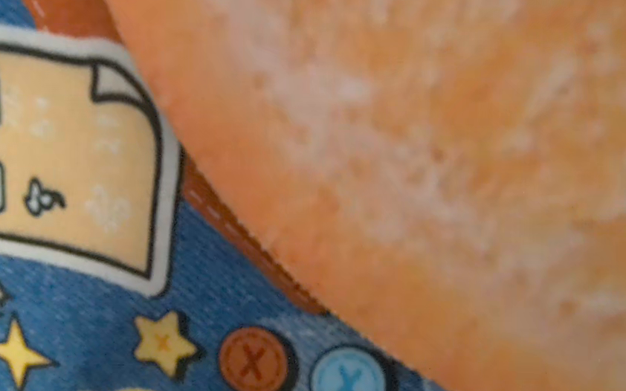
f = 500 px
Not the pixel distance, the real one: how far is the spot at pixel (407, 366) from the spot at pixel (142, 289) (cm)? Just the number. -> 4.8
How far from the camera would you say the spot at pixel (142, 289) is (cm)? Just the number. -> 8.6
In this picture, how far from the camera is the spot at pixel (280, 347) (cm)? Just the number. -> 8.7
